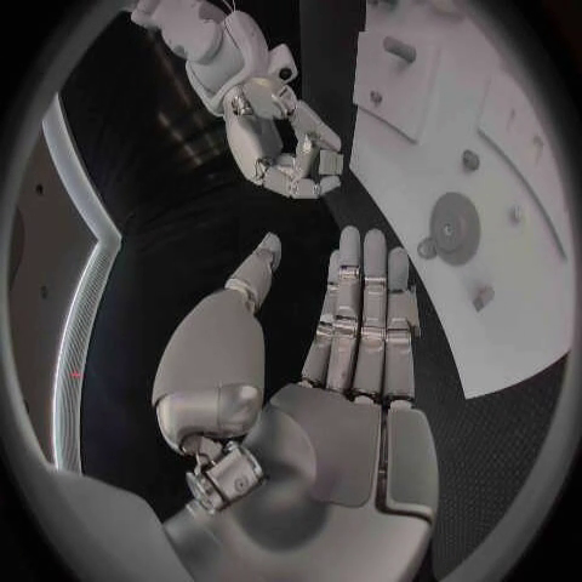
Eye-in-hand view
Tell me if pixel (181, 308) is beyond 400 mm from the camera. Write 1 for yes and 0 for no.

1

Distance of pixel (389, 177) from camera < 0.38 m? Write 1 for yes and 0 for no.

1

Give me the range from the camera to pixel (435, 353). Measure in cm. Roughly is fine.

Depth: 17 cm.

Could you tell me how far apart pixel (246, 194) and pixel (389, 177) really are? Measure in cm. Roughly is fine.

The distance is about 113 cm.

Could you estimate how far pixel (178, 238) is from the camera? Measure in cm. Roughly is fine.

It's about 96 cm away.

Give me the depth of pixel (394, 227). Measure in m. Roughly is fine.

Looks like 0.22 m.

